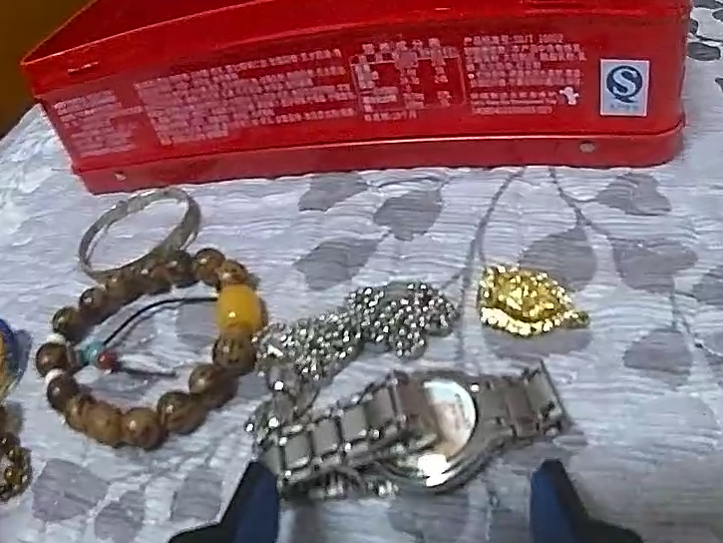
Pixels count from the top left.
(1) Which way should someone move the gold pendant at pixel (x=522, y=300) so it appears centred left-to-right in the photo, with the camera unchanged?
Solution: left
(2) which direction does the red tray at pixel (x=494, y=12) have to move sideways to be centered in the pic?
Solution: left
(3) Which way does the gold pendant have to go in the picture to reach the red tray at pixel (x=494, y=12)? Up or down?
Solution: up
